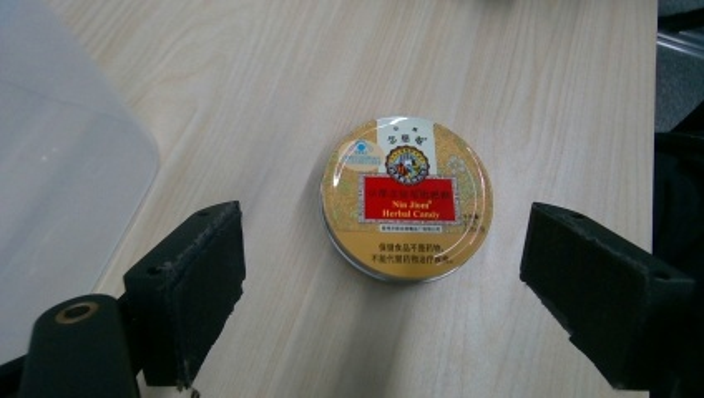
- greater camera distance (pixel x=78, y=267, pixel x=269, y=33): Pixel x=269, y=33
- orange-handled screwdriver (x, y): No orange-handled screwdriver in this image
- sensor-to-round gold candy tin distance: 6 inches
